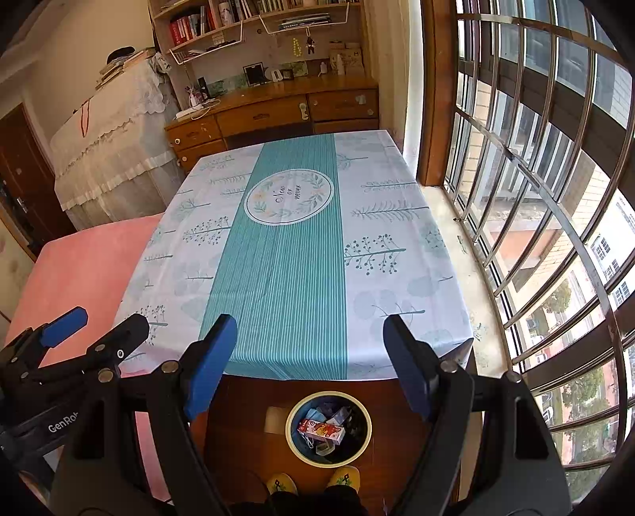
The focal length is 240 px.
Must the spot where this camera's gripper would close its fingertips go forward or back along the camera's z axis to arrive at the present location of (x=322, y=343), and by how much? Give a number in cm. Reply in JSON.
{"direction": "forward", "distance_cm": 19.6}

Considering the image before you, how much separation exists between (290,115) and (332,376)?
3.820 ft

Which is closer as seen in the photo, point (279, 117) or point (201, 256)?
point (201, 256)

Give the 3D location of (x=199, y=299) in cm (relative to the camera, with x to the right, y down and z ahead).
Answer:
(-20.0, 9.3, 40.2)

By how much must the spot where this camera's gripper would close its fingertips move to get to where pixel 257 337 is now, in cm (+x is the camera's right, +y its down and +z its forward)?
(-8.0, 9.8, 21.4)

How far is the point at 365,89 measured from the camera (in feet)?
3.179

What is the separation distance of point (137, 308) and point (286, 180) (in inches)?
18.19

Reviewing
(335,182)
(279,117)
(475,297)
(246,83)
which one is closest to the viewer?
(335,182)

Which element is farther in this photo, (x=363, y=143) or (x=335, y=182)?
(x=363, y=143)

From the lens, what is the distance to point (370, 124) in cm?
111.1

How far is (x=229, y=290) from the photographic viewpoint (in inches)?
16.01

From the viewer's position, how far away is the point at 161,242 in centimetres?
52.8

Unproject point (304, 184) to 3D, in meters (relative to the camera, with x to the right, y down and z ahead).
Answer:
(-0.014, -0.151, 0.570)

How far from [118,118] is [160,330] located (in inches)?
61.27

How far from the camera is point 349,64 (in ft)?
3.794

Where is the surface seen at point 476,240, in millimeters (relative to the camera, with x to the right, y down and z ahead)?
(623, -29, 764)

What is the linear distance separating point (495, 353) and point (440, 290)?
0.462 meters

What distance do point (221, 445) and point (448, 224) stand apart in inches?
51.80

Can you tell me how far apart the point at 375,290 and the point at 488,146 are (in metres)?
0.654

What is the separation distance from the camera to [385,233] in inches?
17.10

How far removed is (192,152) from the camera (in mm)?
1282

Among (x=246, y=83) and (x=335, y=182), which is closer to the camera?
(x=335, y=182)

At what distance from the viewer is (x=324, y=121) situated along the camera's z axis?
1.126 meters

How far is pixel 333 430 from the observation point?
0.588 m

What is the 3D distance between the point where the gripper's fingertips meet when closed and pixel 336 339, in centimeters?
22.0

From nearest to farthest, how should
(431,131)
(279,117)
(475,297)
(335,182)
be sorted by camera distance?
(335,182)
(475,297)
(431,131)
(279,117)

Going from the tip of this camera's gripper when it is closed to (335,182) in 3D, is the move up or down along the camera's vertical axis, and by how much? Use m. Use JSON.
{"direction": "up", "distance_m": 0.189}
